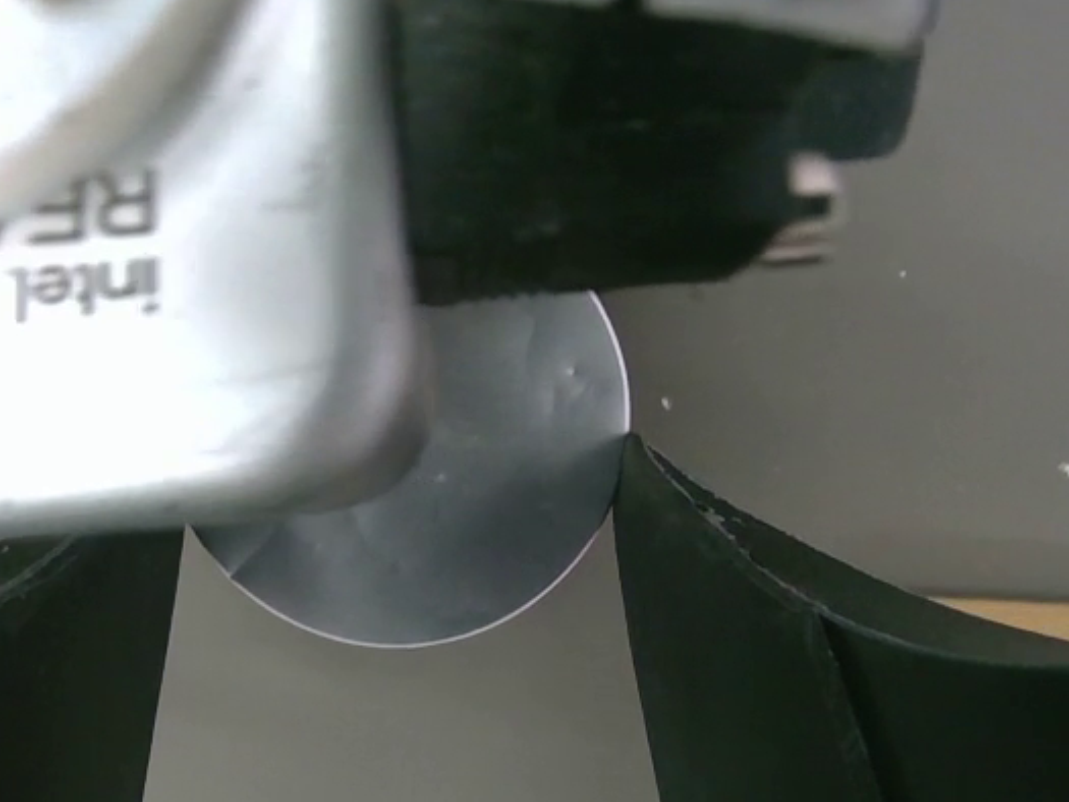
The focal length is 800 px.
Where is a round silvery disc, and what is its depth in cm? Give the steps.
Pixel: (501, 503)
Opposite edges: (304, 627), (611, 333)
Apparent span = √((611 − 304)² + (627 − 333)²) = 425 px
Actual span ≈ 7.4 cm
Depth = focal length × actual span ÷ apparent span = 800 × 7.4 ÷ 425 = 13.9 cm
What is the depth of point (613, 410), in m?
0.139
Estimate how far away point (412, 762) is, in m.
0.223
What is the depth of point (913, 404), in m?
0.200
